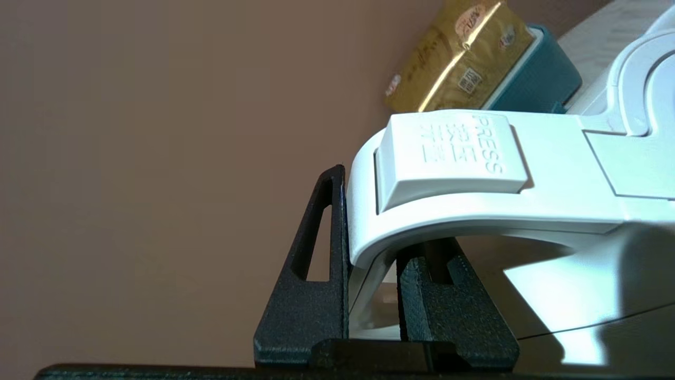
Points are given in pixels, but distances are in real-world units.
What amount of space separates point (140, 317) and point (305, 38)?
0.36 m

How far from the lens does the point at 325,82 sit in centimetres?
39.1

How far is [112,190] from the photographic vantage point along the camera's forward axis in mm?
327

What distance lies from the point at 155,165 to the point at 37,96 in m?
0.11

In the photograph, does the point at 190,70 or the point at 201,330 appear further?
the point at 201,330

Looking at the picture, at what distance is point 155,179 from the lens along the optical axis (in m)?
0.34

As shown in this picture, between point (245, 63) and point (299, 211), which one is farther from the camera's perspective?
point (299, 211)

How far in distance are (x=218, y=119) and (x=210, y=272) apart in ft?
0.57

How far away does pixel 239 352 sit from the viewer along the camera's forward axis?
0.44 metres

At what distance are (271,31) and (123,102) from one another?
0.526 feet

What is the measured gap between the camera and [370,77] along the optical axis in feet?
1.36

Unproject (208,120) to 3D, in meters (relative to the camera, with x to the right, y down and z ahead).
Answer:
(-0.135, -0.071, 0.349)

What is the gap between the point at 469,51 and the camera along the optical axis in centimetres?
32.7

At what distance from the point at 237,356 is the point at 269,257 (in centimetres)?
14.2

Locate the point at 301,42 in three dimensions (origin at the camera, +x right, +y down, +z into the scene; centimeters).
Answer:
(-4.1, -16.0, 36.8)

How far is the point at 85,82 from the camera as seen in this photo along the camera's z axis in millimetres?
296

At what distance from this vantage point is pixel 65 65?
0.29 m

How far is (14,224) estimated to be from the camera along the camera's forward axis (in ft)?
0.98

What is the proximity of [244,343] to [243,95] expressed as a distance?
309 millimetres

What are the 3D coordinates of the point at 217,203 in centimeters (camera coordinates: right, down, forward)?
(-13.5, 1.5, 37.5)
